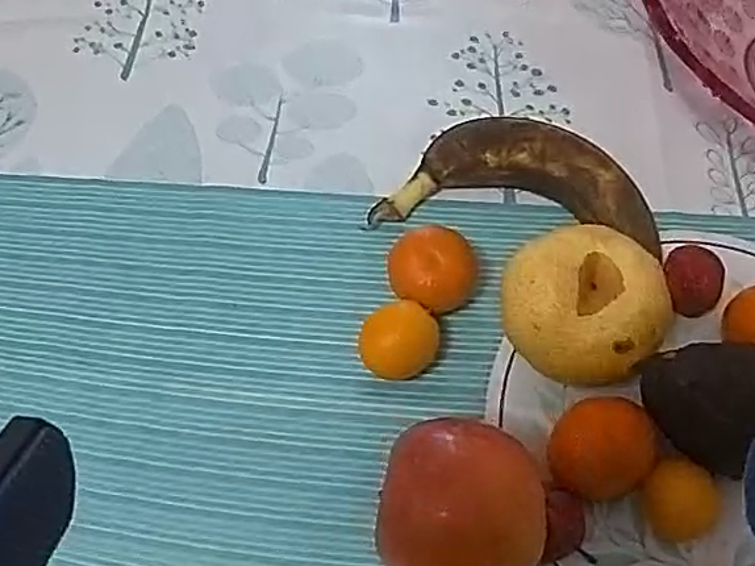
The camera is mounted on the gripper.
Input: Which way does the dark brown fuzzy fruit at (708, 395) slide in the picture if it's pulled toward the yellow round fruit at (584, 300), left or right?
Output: left
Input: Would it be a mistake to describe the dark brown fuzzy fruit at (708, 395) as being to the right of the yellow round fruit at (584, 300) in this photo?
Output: no
